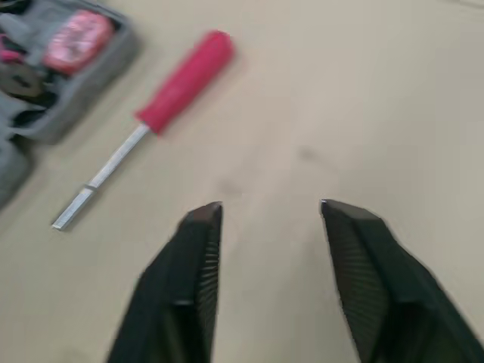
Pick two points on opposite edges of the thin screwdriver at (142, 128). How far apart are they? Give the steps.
Real size ~ 18.3 cm
Edges: (52, 226), (228, 36)
Size in the image = sqrt((228 - 52)**2 + (226 - 36)**2) = 259 px
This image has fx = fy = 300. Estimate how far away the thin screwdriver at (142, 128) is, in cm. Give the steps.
Depth = focal length * real size / size in the image = 300 * 18.3 / 259 = 21.2 cm
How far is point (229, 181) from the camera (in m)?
0.190
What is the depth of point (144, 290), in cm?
6.4
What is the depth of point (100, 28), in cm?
21.9
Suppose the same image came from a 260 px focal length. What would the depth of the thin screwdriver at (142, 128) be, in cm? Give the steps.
Depth = focal length * real size / size in the image = 260 * 18.3 / 259 = 18.4 cm
